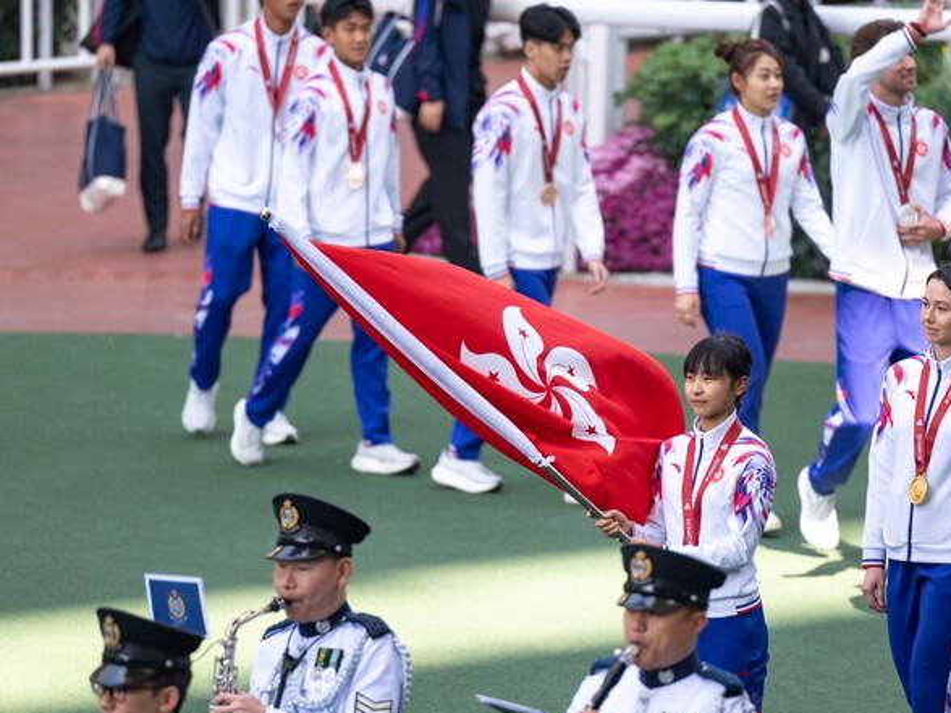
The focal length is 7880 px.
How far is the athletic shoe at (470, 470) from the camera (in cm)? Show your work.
Edges: (434, 465), (500, 487)
Actual size parallel to the image plane: about 25.3 cm
Size in pixels = sqrt((500 - 434)^2 + (487 - 465)^2) = 70 px
Distance = focal length * actual size / size in pixels = 7880 * 25.3 / 70 = 2848.1 cm
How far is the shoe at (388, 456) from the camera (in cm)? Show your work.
Edges: (351, 458), (419, 463)
Actual size parallel to the image plane: about 24.5 cm
Size in pixels = sqrt((419 - 351)^2 + (463 - 458)^2) = 68 px
Distance = focal length * actual size / size in pixels = 7880 * 24.5 / 68 = 2839.1 cm
